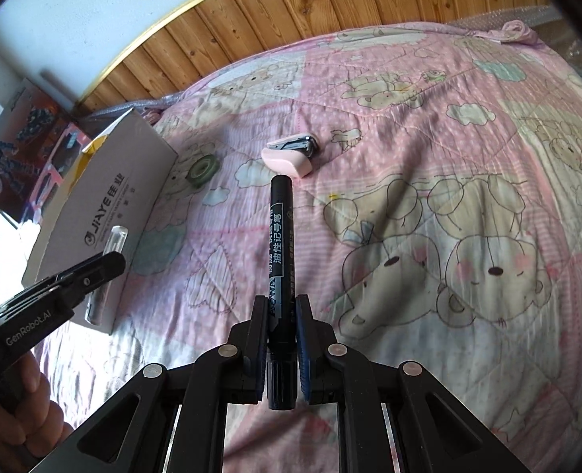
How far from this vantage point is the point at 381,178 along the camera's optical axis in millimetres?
198

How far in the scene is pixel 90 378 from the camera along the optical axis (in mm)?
215

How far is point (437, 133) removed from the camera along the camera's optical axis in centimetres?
20.0

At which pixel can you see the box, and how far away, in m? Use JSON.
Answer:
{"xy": [111, 215], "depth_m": 0.253}

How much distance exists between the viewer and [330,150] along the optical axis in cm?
23.9

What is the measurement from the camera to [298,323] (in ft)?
0.32

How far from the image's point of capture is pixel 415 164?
193 mm

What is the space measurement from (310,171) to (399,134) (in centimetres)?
9.9

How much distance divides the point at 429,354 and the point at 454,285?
0.05 metres

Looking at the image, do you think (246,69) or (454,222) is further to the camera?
(246,69)

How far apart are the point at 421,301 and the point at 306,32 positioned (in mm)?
550

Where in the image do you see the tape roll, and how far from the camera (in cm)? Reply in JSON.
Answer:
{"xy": [202, 169], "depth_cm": 31.1}

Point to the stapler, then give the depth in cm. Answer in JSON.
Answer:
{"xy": [290, 161], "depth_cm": 22.3}

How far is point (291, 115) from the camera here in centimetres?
29.7

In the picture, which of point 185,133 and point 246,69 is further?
point 246,69

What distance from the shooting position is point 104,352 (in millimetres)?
227

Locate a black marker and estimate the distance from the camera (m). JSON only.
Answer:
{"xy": [281, 234], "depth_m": 0.132}

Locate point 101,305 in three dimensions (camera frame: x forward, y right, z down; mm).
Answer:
(137, -140, 51)

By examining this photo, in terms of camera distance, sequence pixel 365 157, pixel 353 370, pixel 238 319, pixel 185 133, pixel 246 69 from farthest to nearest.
pixel 246 69 > pixel 185 133 > pixel 365 157 > pixel 238 319 > pixel 353 370

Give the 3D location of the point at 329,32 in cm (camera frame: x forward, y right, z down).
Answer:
(38.9, 9.0, -43.8)

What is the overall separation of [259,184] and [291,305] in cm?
16.8
